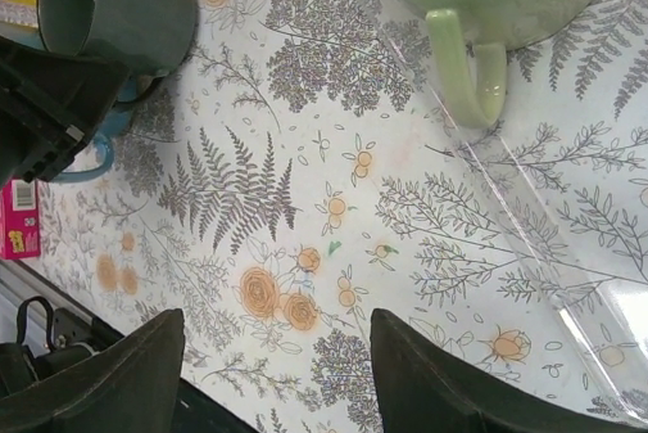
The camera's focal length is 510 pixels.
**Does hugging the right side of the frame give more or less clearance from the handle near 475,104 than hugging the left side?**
less

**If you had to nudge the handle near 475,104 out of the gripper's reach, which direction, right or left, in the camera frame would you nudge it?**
right

